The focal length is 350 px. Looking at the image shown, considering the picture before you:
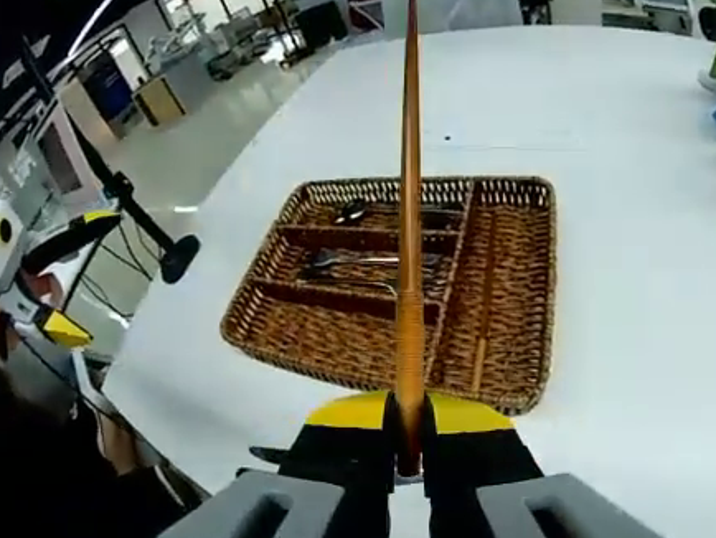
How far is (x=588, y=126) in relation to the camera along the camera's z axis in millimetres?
505

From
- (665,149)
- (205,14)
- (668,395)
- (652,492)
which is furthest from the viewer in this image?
(205,14)

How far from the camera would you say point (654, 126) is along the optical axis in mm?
418

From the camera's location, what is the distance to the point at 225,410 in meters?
0.445

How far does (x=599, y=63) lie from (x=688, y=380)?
89.1 cm

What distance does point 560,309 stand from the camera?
12.74 inches

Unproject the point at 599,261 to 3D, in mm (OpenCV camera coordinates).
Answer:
(276, -4, 332)

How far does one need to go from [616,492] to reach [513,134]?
61.6 centimetres

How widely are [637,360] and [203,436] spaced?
0.540 metres

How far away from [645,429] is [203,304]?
0.720 meters

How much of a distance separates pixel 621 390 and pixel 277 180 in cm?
80.0

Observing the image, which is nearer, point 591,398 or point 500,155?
point 591,398

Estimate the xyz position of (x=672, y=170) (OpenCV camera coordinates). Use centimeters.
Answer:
(46.1, -13.9, 34.4)

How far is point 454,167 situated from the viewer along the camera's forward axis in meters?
0.598

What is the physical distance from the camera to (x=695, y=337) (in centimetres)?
21.3

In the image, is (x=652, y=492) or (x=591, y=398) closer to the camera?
(x=652, y=492)

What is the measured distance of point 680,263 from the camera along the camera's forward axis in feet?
0.875

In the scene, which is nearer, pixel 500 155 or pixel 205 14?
pixel 500 155

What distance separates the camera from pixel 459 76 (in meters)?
0.881

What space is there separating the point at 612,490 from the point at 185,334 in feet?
2.286

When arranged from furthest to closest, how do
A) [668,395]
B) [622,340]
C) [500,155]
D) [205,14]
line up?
[205,14] → [500,155] → [622,340] → [668,395]

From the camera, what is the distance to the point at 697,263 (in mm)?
252

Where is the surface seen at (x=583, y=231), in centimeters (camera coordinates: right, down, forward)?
(28.1, -4.3, 37.1)
